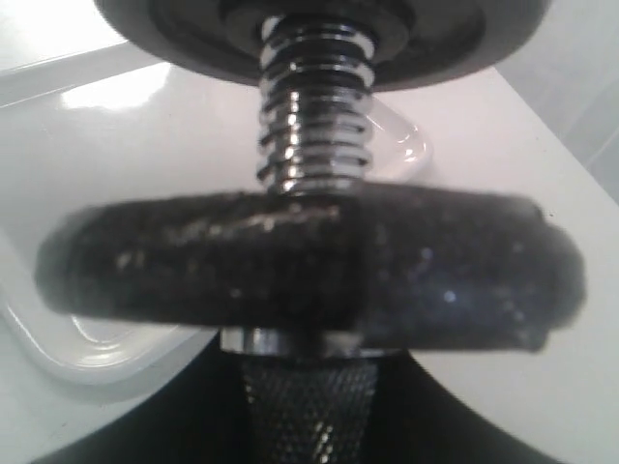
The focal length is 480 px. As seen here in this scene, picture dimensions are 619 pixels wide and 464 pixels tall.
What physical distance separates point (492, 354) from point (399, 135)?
15.5 cm

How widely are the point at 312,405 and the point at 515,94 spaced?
1.256 feet

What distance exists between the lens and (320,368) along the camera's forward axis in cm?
7.9

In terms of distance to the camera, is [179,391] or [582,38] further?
[582,38]

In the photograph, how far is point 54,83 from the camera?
306 millimetres

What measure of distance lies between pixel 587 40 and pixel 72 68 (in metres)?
0.366

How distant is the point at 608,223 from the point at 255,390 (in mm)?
313

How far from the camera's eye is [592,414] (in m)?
0.226

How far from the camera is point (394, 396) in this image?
3.09 inches

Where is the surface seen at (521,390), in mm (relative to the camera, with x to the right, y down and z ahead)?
(101, 85, 227)

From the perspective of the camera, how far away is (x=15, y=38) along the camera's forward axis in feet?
1.082

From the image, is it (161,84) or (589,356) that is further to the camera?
(161,84)

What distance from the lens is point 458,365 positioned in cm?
22.9

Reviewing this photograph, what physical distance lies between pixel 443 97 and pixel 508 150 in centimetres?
6.6

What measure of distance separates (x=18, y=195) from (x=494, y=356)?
0.253m

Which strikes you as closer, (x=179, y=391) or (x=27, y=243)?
(x=179, y=391)

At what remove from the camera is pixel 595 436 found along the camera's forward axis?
21.9 centimetres

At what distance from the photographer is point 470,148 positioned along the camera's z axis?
0.341 m

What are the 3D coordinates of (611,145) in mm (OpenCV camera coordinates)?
(225, -49, 356)

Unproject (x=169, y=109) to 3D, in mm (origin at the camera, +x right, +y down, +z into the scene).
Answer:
(-90, -66, 310)

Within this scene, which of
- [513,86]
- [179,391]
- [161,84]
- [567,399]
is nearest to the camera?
[179,391]

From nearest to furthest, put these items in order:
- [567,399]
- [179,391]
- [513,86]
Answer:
[179,391]
[567,399]
[513,86]

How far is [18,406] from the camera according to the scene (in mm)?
184
